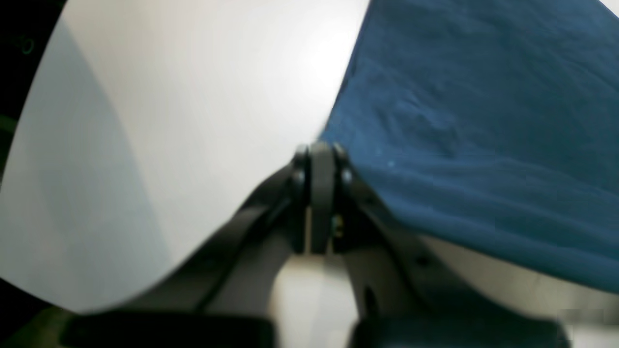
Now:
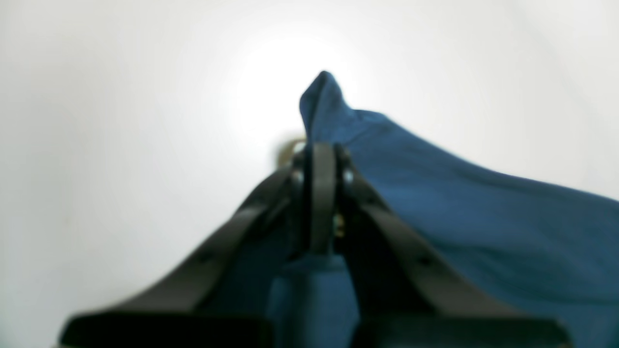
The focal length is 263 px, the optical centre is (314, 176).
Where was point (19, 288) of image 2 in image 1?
[225, 89]
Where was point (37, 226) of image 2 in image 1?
[234, 55]
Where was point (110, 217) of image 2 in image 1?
[274, 53]
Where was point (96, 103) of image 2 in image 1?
out of view
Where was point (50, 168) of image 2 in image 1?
[241, 21]
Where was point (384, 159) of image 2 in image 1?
[455, 31]
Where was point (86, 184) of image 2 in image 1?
[261, 33]
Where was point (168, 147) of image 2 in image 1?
[308, 13]
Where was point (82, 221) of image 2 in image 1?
[259, 54]
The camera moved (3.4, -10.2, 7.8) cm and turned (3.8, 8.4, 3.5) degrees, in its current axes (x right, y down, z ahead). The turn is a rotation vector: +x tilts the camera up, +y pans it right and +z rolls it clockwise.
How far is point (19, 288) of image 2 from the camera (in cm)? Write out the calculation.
In image 1: (225, 89)
Lens distortion: too large to triangulate
Depth by eye: about 11.9 cm
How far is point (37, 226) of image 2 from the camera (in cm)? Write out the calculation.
In image 1: (234, 55)
Lens distortion: too large to triangulate
Depth by eye: about 12.3 cm
